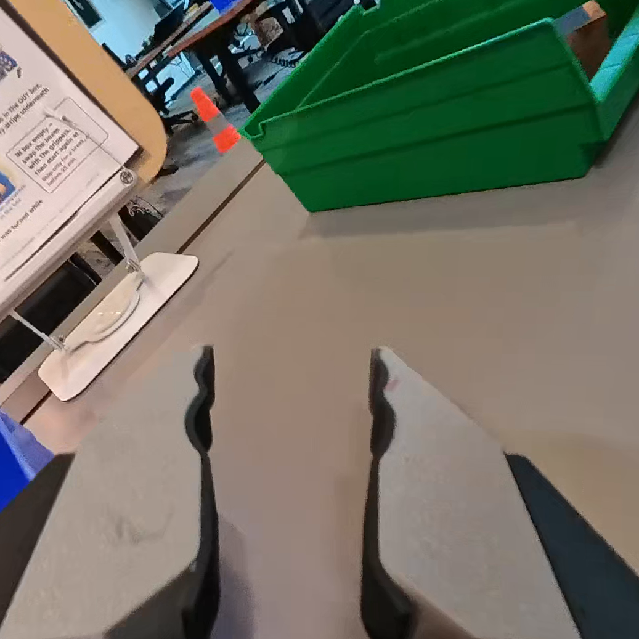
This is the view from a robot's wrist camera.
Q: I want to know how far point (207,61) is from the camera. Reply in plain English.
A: About 460.8 centimeters from the camera.
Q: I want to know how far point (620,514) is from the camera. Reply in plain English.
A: About 18.7 centimeters from the camera.
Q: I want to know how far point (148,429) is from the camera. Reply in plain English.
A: About 9.4 centimeters from the camera.
